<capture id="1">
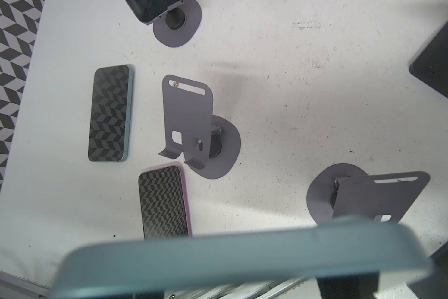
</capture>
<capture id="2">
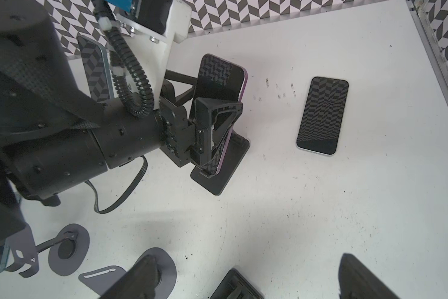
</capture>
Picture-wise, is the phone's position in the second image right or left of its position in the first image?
right

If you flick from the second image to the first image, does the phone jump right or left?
left

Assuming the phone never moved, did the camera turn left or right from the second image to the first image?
right

